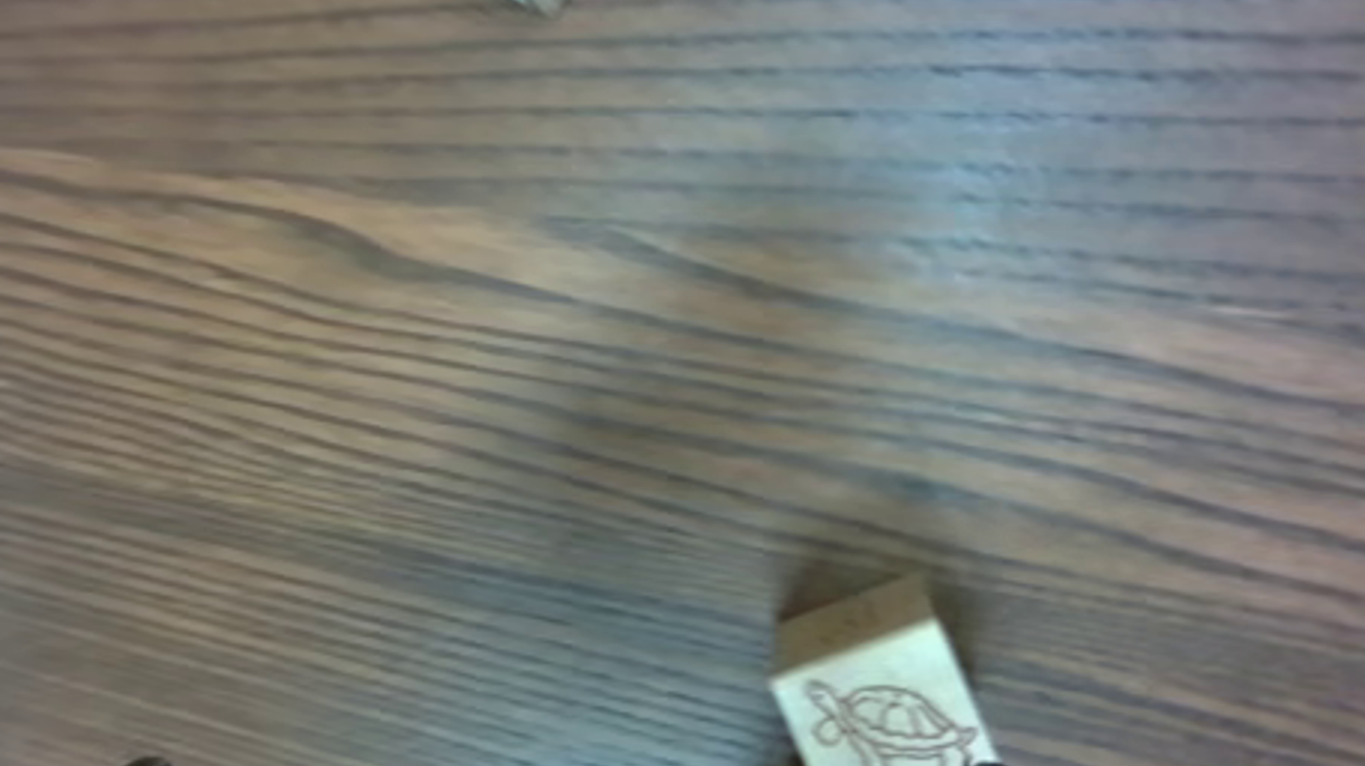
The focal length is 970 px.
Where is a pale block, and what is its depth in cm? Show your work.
Location: (866, 683)
Edges: (794, 736), (959, 665)
Size in the image = √((959 - 794)² + (736 - 665)²) = 180 px
Real size ≈ 3.2 cm
Depth = focal length × real size / size in the image = 970 × 3.2 / 180 = 17.2 cm
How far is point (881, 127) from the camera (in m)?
0.178
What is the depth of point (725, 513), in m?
0.196
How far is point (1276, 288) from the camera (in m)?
0.168
